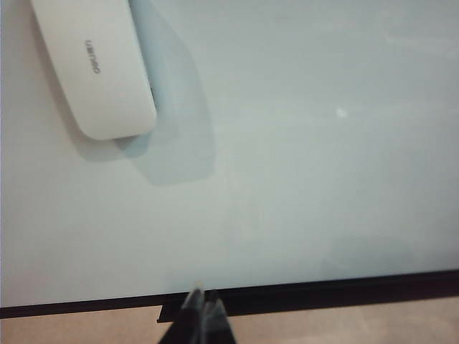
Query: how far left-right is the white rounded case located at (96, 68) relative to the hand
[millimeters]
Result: left 88 millimeters
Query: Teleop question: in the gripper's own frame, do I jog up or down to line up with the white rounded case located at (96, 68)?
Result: up
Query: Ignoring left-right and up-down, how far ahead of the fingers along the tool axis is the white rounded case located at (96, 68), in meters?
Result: 0.167 meters
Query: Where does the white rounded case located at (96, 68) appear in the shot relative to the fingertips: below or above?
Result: above
